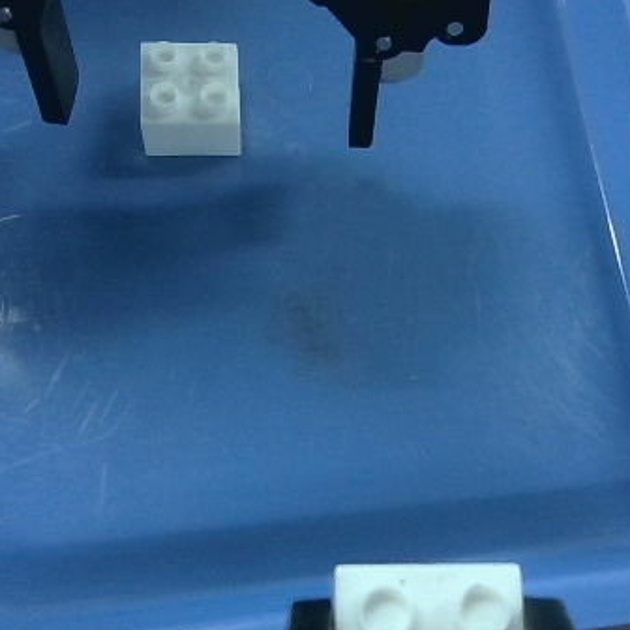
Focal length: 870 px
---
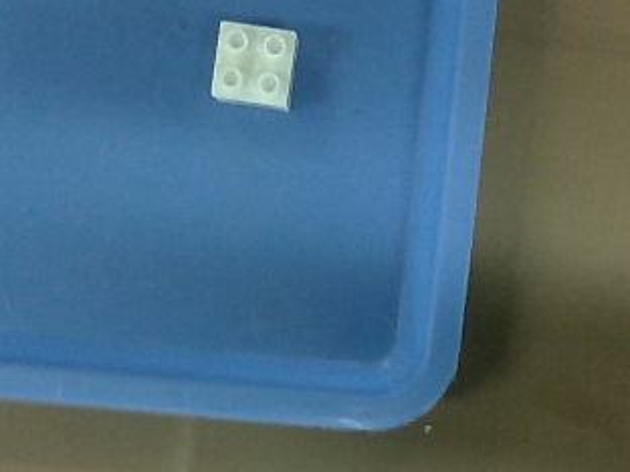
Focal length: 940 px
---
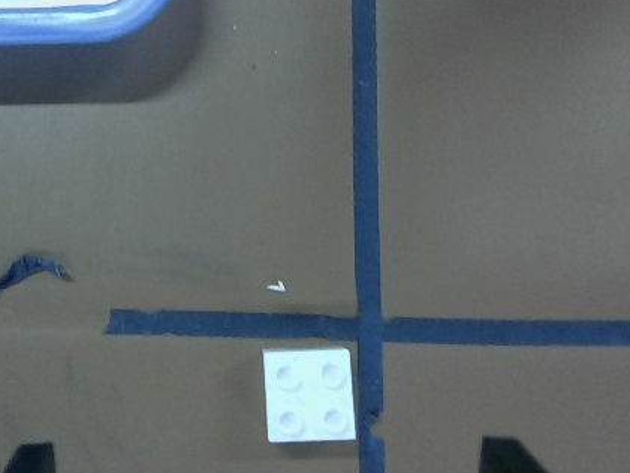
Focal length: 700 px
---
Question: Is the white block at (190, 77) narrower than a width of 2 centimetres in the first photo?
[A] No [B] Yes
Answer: A

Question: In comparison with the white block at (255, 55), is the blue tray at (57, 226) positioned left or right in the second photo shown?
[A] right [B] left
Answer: B

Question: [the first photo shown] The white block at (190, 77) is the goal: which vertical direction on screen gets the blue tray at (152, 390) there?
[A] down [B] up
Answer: B

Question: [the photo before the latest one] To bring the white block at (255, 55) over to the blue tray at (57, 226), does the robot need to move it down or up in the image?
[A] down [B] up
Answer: A

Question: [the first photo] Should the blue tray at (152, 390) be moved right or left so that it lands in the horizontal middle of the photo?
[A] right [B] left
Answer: A

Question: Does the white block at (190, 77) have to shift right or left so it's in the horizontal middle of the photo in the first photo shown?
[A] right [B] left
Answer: A

